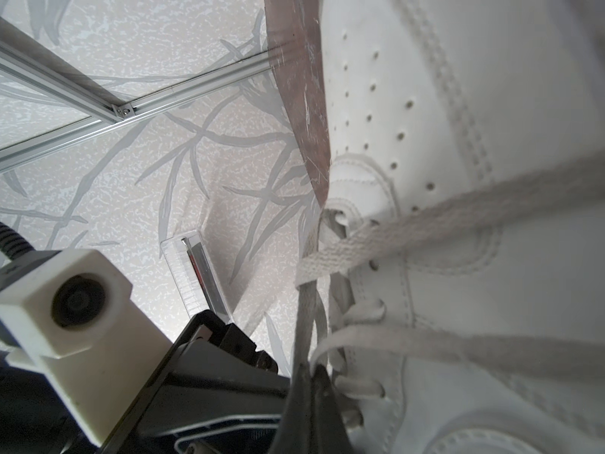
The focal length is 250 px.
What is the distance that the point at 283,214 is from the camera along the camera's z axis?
71.7 cm

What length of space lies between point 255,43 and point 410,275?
68.0 centimetres

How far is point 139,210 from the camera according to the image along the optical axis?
684 mm

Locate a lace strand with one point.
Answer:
(304,314)

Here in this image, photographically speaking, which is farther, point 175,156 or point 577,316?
point 175,156

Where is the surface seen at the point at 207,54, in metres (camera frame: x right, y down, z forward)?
(-0.209, -0.354, 0.568)

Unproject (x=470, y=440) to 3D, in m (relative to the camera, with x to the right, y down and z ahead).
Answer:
(0.045, 0.053, 0.067)

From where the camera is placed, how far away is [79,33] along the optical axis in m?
0.41

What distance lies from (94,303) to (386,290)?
0.12m

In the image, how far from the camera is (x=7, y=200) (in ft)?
2.15

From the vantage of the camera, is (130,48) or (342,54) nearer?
(342,54)

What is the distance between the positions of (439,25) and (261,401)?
128 mm

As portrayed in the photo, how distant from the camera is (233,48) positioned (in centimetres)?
58.6

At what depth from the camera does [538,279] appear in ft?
0.18

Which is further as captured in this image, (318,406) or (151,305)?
(151,305)

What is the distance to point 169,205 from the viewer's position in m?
0.69

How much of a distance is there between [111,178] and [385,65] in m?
0.80

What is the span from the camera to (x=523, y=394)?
0.195ft

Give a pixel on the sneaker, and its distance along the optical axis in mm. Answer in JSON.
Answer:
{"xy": [542, 118], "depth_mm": 49}
